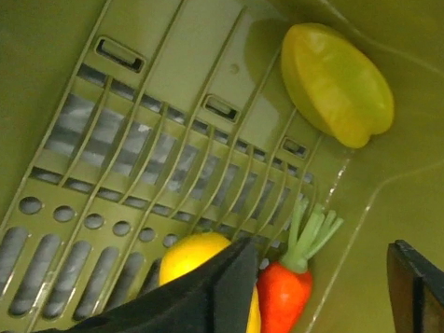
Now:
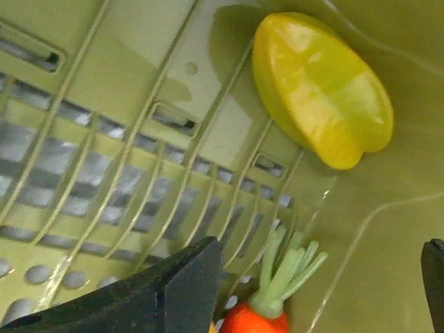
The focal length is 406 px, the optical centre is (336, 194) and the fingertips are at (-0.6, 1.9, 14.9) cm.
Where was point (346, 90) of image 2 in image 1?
[354, 83]
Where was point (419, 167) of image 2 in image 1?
[416, 145]
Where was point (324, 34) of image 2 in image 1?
[336, 39]
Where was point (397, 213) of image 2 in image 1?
[400, 184]
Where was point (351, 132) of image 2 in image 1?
[359, 117]
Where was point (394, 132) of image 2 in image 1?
[394, 116]
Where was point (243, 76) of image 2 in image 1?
[273, 75]
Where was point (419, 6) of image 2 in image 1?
[410, 16]
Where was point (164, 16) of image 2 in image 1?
[215, 29]
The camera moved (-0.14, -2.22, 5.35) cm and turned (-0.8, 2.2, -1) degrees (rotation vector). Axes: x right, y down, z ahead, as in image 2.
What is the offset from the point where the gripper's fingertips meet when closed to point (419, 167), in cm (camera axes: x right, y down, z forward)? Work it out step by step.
Same point in image 1: (416, 145)
Lens distortion: small
Corrected for the turn = (416, 145) rotated by (0.8, -2.2, 1) degrees = (401, 141)
Parallax in y = 141 - 167 = -26 px
Pixels from centre = 141 - 194 = -53 px
Depth = (focal length × move down - pixels from centre × move ahead) / parallax = (406 × (-2.22) - (-53) × 5.35) / (-26) = (-901.32 - (-283.55)) / (-26) = -617.77 / (-26) = 23.8 cm
Right of the camera = (x - centre x) × depth / focal length = (419 - 336) × 23.8 / 406 = 4.9 cm
Down from the camera = (y - centre y) × depth / focal length = (167 - 194) × 23.8 / 406 = -1.6 cm
From the fingertips = (right, down, depth) - fingertips = (4.9, -1.6, 23.8) - (-0.6, 1.9, 14.9) = (5.5, -3.5, 8.9) cm
Would closing now pinch that exact spot? no
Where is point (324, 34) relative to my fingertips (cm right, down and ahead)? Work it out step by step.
Same point in image 1: (336, 39)
Lens distortion: small
Corrected for the turn = (336, 39) rotated by (0.8, -2.2, 1) degrees = (323, 32)
Parallax in y = 32 - 34 = -2 px, too small to triangulate
Depth ≈ 18.7 cm
Right of the camera = (x - centre x) × depth / focal length = (324 - 336) × 18.7 / 406 = -0.6 cm
Down from the camera = (y - centre y) × depth / focal length = (34 - 194) × 18.7 / 406 = -7.4 cm
From the fingertips = (right, down, depth) - fingertips = (-0.6, -7.4, 18.7) - (-0.6, 1.9, 14.9) = (0.0, -9.3, 3.8) cm
Would closing now pinch that exact spot? no
